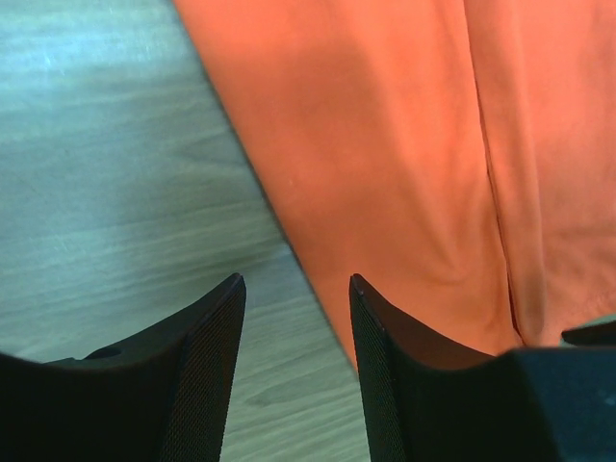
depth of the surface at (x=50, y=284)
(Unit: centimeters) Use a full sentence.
From the lens, the surface at (x=50, y=284) is about 15.2 centimeters away.

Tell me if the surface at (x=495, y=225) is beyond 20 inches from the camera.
nope

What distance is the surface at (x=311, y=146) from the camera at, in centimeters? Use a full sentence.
Measured from the camera, the surface at (x=311, y=146) is 16.7 centimeters away.

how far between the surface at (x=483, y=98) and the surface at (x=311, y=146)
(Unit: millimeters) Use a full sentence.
Measured point to point, the surface at (x=483, y=98) and the surface at (x=311, y=146) are 93 millimeters apart.

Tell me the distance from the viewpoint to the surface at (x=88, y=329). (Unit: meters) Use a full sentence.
The camera sees the surface at (x=88, y=329) at a depth of 0.163 meters.

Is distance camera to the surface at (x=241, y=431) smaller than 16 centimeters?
nope

